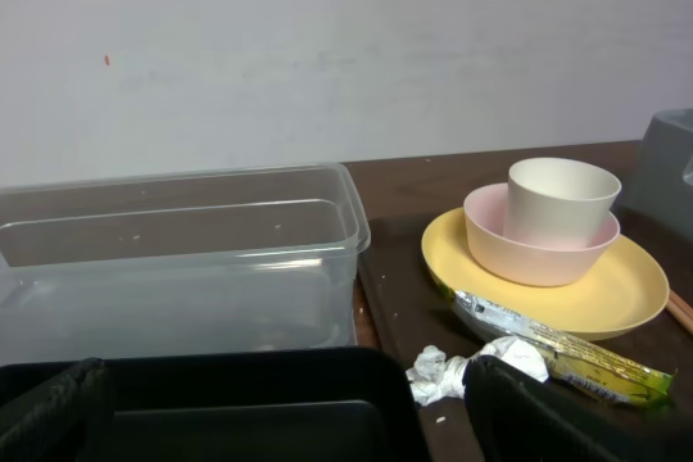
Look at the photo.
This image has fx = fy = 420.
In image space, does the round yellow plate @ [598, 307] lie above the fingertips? Yes
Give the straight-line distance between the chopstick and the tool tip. Around 14.6in
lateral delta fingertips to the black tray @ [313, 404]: Right 0.7in
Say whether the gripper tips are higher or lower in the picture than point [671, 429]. Higher
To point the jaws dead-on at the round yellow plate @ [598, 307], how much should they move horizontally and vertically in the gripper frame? Right 9.5in / down 4.8in
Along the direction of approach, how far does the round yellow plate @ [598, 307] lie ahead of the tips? Around 7.5in
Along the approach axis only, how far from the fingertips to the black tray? Around 4.8in
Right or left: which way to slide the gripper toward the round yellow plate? Right
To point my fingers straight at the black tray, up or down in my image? Down
